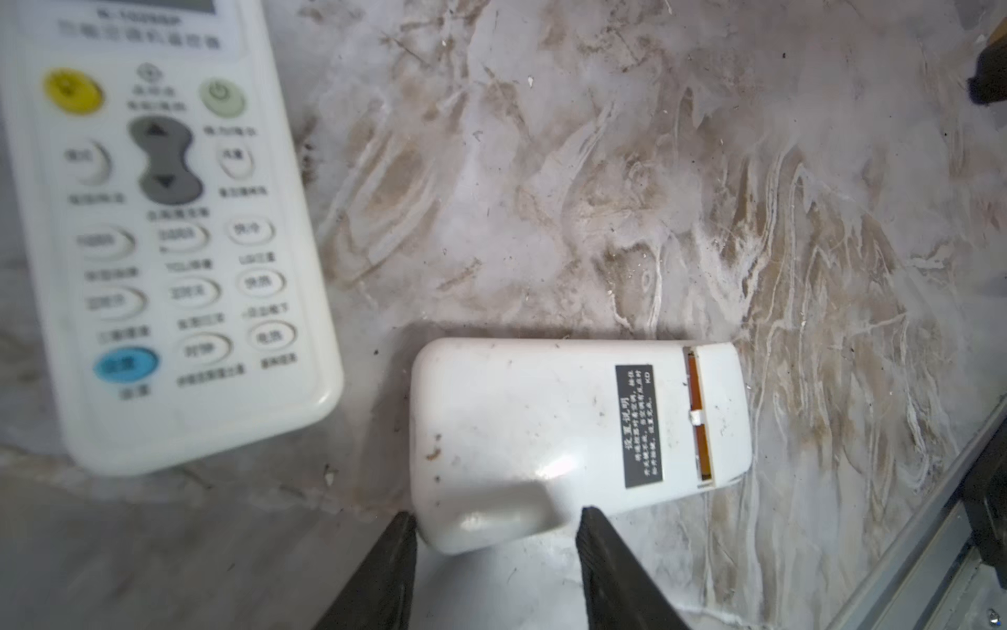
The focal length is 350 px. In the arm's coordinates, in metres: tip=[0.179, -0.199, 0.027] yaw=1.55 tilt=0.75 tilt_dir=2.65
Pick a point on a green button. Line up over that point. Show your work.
Green button: at (222, 95)
Spot straight below the gripper: (488, 531)
Gap right in the image ~ -0.070 m
Gap up in the image ~ 0.099 m
Image right, in the arm's axes = (cos(yaw), sin(yaw)) = (cos(1.55), sin(1.55)) = (0.021, 1.000)
Image up, in the arm's axes = (-sin(yaw), cos(yaw)) = (-1.000, 0.021)
Move = gap right * image right + gap up * image up = -0.070 * (0.021, 1.000) + 0.099 * (-1.000, 0.021) = (-0.100, -0.068) m
Target = tip + move = (0.179, -0.199) + (-0.100, -0.068) = (0.079, -0.267) m
Distance to move = sqrt((-0.100)**2 + (-0.068)**2) = 0.121 m
Lined up to begin with (within 0.02 m)? 0.121 >= 0.02, so no
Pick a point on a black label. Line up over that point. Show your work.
Black label: at (634, 377)
Spot straight below the gripper: (488, 531)
Gap right in the image ~ 0.053 m
Gap up in the image ~ 0.041 m
Image right, in the arm's axes = (cos(yaw), sin(yaw)) = (cos(1.55), sin(1.55)) = (0.021, 1.000)
Image up, in the arm's axes = (-sin(yaw), cos(yaw)) = (-1.000, 0.021)
Move = gap right * image right + gap up * image up = 0.053 * (0.021, 1.000) + 0.041 * (-1.000, 0.021) = (-0.040, 0.054) m
Target = tip + move = (0.179, -0.199) + (-0.040, 0.054) = (0.139, -0.145) m
Distance to move = sqrt((-0.040)**2 + 0.054**2) = 0.067 m
Lined up to begin with (within 0.02 m)? 0.067 >= 0.02, so no
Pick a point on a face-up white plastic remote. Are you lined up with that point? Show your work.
Face-up white plastic remote: at (194, 353)
Spot straight below the gripper: (488, 531)
Gap right in the image ~ -0.068 m
Gap up in the image ~ 0.043 m
Image right, in the arm's axes = (cos(yaw), sin(yaw)) = (cos(1.55), sin(1.55)) = (0.021, 1.000)
Image up, in the arm's axes = (-sin(yaw), cos(yaw)) = (-1.000, 0.021)
Move = gap right * image right + gap up * image up = -0.068 * (0.021, 1.000) + 0.043 * (-1.000, 0.021) = (-0.044, -0.067) m
Target = tip + move = (0.179, -0.199) + (-0.044, -0.067) = (0.135, -0.266) m
Distance to move = sqrt((-0.044)**2 + (-0.067)**2) = 0.080 m
Lined up (within 0.02 m)? 0.080 >= 0.02, so no
